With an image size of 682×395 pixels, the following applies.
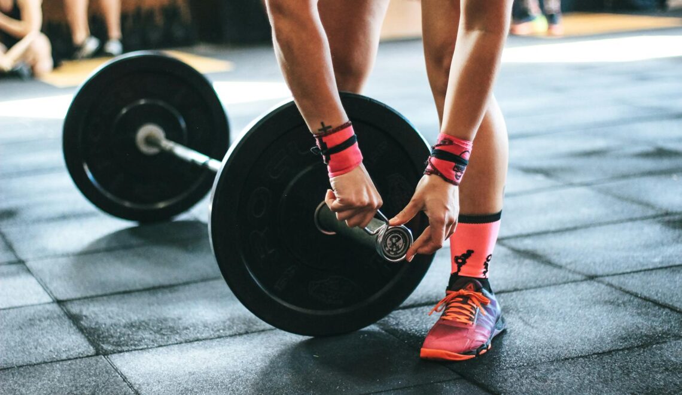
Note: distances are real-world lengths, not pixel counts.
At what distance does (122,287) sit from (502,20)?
111 centimetres

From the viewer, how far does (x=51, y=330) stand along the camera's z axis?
1.63 m

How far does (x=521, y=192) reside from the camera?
257 centimetres

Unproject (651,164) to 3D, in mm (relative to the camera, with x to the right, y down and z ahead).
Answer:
(1077, -113, 2773)

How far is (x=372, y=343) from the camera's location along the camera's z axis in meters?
1.49

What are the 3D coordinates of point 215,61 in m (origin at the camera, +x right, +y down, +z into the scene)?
(-1.00, -1.08, 6.37)

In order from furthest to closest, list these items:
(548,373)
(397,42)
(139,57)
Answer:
1. (397,42)
2. (139,57)
3. (548,373)

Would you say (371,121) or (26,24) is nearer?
(371,121)

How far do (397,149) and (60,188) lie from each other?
1.80 m

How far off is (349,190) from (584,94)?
3386 mm

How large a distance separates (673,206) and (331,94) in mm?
1484

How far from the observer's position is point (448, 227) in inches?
47.4

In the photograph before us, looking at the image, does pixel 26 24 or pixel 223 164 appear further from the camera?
pixel 26 24

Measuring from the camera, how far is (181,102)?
2365 mm

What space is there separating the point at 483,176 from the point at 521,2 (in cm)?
714

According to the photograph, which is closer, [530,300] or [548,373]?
[548,373]

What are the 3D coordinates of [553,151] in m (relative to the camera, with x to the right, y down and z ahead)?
(0.82, -0.18, 3.10)

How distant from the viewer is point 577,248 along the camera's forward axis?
78.8 inches

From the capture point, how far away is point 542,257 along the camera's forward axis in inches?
77.0

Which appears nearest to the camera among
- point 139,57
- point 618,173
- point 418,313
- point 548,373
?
point 548,373

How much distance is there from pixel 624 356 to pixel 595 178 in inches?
53.9

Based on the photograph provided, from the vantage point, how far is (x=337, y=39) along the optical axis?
150 centimetres

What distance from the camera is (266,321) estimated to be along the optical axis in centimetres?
143
